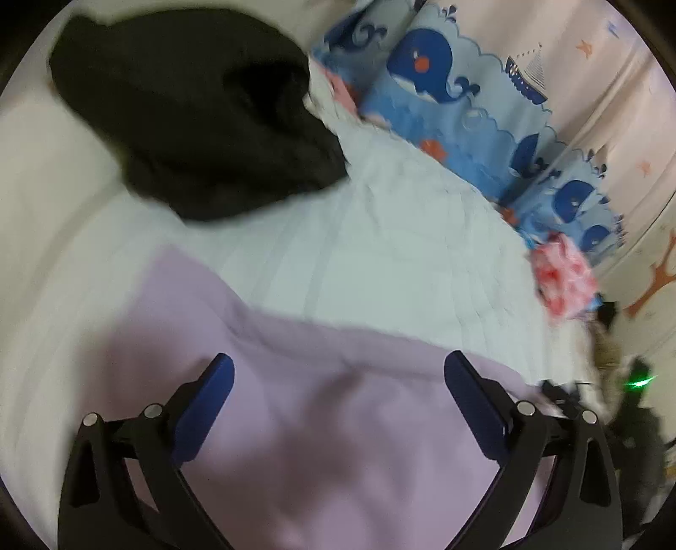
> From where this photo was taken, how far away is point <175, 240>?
around 23.7 cm
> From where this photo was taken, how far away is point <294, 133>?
around 31.8 cm
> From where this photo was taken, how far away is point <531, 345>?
around 46.5 cm
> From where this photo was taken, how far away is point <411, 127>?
around 73.1 cm
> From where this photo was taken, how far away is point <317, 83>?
around 57.6 cm
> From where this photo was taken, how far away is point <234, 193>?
around 28.6 cm
